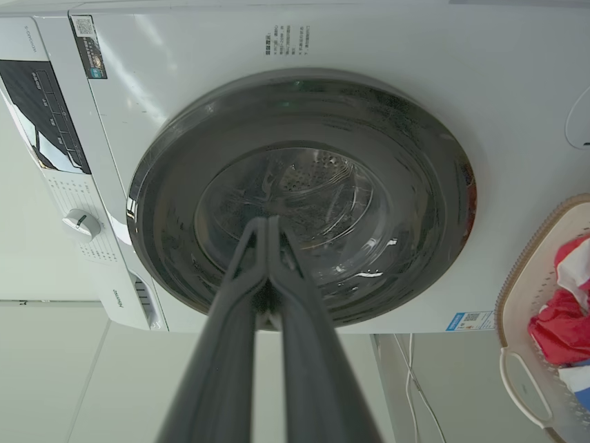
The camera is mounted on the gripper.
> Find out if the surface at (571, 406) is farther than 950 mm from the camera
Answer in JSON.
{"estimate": false}
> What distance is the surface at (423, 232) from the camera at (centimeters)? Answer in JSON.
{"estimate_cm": 50.6}
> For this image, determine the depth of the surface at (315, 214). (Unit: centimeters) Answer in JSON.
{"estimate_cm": 57.9}
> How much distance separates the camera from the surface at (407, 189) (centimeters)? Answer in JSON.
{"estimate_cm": 46.2}
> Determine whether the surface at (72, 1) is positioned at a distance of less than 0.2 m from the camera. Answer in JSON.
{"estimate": false}
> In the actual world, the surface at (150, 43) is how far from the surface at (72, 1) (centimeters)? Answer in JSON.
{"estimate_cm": 13.3}
